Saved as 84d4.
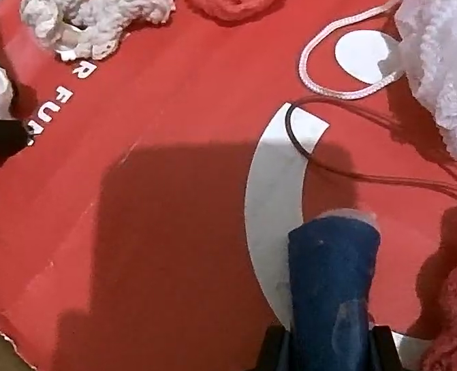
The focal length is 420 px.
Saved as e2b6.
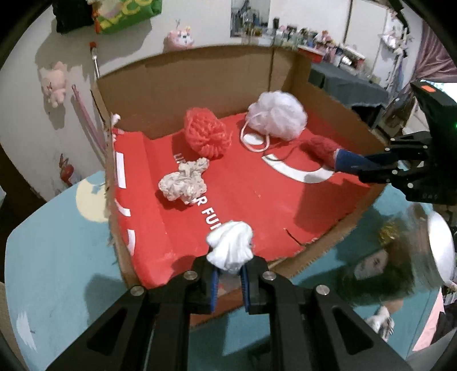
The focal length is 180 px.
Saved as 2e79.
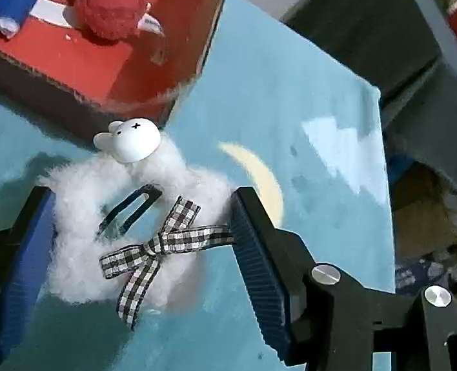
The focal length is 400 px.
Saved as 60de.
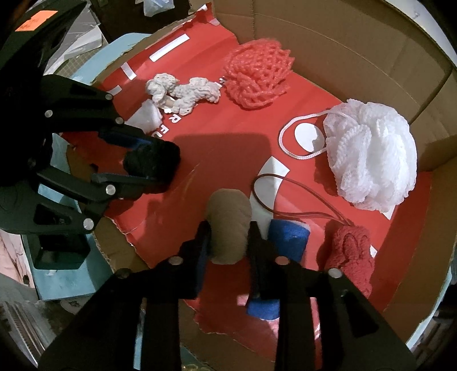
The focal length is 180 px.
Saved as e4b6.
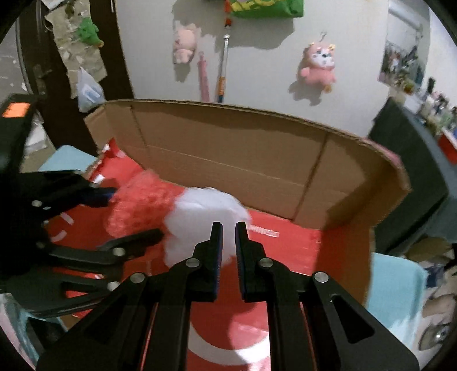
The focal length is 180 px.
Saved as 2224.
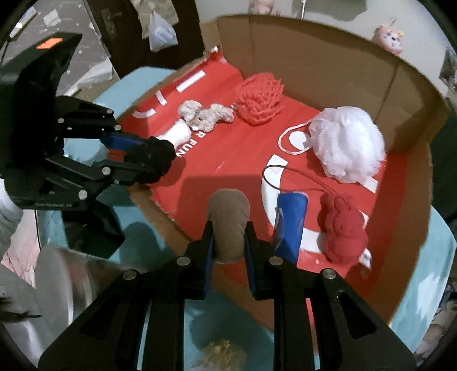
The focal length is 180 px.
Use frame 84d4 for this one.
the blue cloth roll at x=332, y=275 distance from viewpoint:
11.1 centimetres
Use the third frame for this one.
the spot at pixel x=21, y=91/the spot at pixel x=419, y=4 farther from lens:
The spot at pixel x=419, y=4
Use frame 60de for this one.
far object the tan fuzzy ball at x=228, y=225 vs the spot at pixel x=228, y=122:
The spot at pixel x=228, y=122
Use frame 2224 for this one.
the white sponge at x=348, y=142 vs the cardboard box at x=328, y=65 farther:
The cardboard box
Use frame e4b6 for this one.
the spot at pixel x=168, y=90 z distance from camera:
114.1 centimetres
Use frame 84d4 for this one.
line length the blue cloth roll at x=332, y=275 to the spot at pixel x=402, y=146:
6.3 centimetres
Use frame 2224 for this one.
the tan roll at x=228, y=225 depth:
10.1 centimetres
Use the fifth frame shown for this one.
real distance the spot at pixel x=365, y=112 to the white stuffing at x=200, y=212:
105.1 centimetres
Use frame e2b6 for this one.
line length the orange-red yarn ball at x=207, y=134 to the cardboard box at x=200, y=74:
10.5 centimetres
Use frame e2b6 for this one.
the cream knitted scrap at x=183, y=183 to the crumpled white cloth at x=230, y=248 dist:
9.7 centimetres
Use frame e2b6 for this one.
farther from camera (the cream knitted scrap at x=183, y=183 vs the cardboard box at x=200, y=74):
The cardboard box
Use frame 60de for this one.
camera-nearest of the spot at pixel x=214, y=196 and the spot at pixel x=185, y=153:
The spot at pixel x=214, y=196
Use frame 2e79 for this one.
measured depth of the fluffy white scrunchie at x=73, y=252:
10.6 centimetres
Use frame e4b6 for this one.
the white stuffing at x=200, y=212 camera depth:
13.2 centimetres
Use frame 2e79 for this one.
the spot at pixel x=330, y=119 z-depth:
32.7 centimetres
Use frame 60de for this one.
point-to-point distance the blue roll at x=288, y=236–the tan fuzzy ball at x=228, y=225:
4.4 centimetres
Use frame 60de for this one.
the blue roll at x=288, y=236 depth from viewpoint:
11.1 centimetres
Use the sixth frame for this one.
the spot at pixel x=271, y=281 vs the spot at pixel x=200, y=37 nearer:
The spot at pixel x=271, y=281
